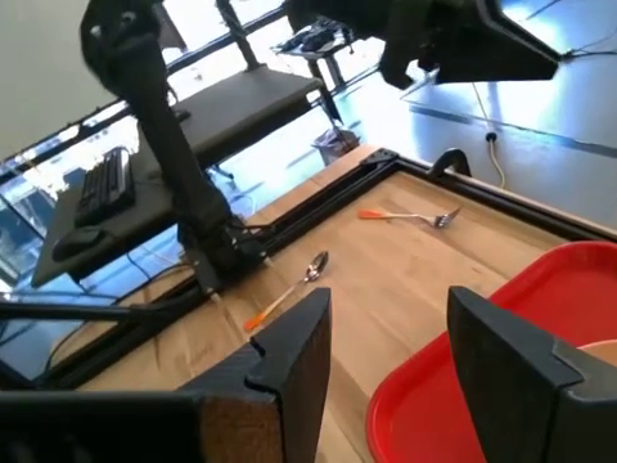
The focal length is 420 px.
Of the two, the surface at (550, 139) and the surface at (59, 293), which one is farther back? Tell me briefly.
Answer:
The surface at (550, 139), I'd say.
I need to know if the surface at (396, 387) is closer than 20 inches to the camera. (yes/no)
Answer:
Yes
Determine whether the surface at (188, 76) is positioned farther from the camera than the surface at (486, 318). (yes/no)
Answer:
Yes
